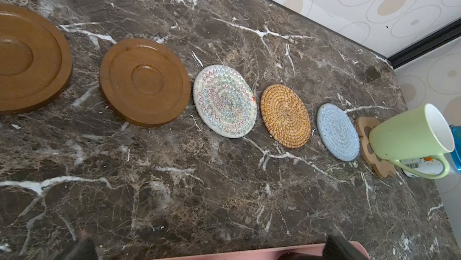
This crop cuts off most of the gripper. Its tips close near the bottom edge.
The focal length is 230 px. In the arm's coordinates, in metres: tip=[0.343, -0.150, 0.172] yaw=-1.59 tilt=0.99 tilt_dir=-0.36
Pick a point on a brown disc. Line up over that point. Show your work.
Brown disc: pixel (143, 76)
Going straight down, the gripper lands at: (129, 245)
Offset right in the picture: about -0.010 m, ignoring height (the point only appears right of the landing spot because of the viewpoint)
Offset up in the picture: about 0.173 m
Picture right, in the arm's axes = (cos(yaw), sin(yaw)) = (cos(-1.59), sin(-1.59)) = (-0.019, -1.000)
Picture up, in the arm's axes = (-sin(yaw), cos(yaw)) = (1.000, -0.019)
Move = offset right * picture right + offset up * picture up = -0.010 * (-0.019, -1.000) + 0.173 * (1.000, -0.019) = (0.173, 0.007) m
Target = tip + move = (0.343, -0.150) + (0.173, 0.007) = (0.516, -0.143) m
Length of the move = sqrt(0.173^2 + 0.007^2) = 0.173 m
Lined up before moving (within 0.02 m)? 0.173 >= 0.02, so no
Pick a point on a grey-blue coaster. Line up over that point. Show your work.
Grey-blue coaster: pixel (335, 126)
Going straight down, the gripper lands at: (129, 245)
Offset right in the picture: about 0.350 m
Offset up in the picture: about 0.181 m
Picture right, in the arm's axes = (cos(yaw), sin(yaw)) = (cos(-1.59), sin(-1.59)) = (-0.019, -1.000)
Picture up, in the arm's axes = (-sin(yaw), cos(yaw)) = (1.000, -0.019)
Move = offset right * picture right + offset up * picture up = 0.350 * (-0.019, -1.000) + 0.181 * (1.000, -0.019) = (0.174, -0.353) m
Target = tip + move = (0.343, -0.150) + (0.174, -0.353) = (0.517, -0.503) m
Length of the move = sqrt(0.174^2 + (-0.353)^2) = 0.394 m
Lined up before moving (within 0.02 m)? 0.394 >= 0.02, so no
